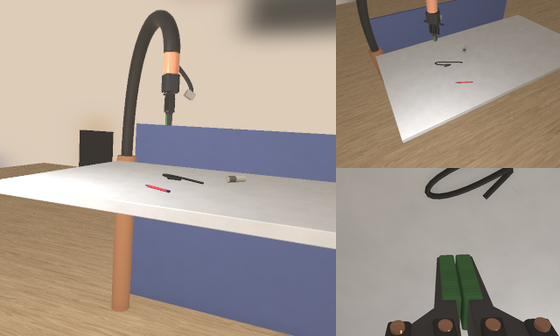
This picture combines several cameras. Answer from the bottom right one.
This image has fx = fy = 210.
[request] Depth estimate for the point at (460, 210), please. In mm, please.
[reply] 272 millimetres
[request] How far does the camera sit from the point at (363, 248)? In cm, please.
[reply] 29.1 centimetres
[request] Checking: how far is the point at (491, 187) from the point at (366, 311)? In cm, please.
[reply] 27.7 centimetres
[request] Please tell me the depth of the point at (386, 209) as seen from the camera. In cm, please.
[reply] 26.5 centimetres
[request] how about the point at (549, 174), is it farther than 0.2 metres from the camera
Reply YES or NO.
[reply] YES
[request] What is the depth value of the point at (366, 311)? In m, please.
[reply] 0.350 metres
